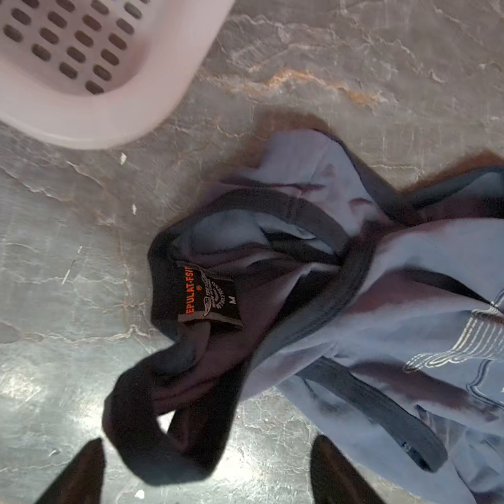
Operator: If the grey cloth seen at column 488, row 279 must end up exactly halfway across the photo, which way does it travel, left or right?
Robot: left
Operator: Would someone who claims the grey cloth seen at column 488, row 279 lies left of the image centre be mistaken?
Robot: yes
